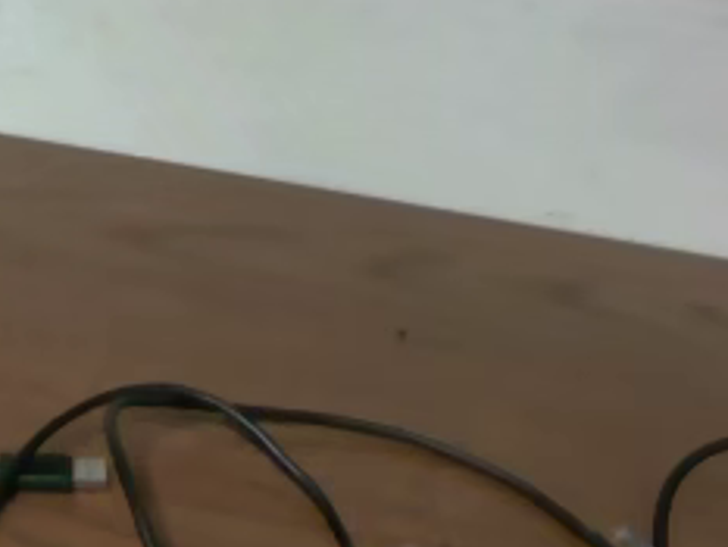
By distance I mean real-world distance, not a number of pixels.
point-to-point distance the spot at pixel <160, 411>–the spot at pixel <95, 370>	37 millimetres.
3D dist the spot at pixel <14, 404> to the spot at pixel <167, 436>	62 millimetres.
the spot at pixel <351, 395> z distance from camera	435 millimetres.
range to the spot at pixel <14, 404>	380 millimetres.
